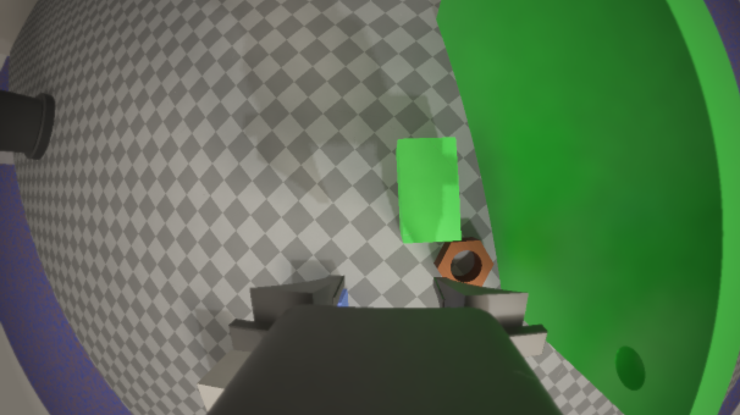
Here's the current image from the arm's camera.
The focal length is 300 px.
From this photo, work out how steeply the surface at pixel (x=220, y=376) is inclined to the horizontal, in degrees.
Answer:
90°.
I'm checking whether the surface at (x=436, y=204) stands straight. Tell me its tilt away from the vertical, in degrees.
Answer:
90°.
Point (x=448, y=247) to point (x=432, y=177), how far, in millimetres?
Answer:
50 millimetres.
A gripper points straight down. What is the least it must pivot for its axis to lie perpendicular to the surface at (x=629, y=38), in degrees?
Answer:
90°.
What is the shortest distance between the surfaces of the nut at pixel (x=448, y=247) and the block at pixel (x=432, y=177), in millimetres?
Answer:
5 millimetres.
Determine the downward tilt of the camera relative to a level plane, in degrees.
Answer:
86°.
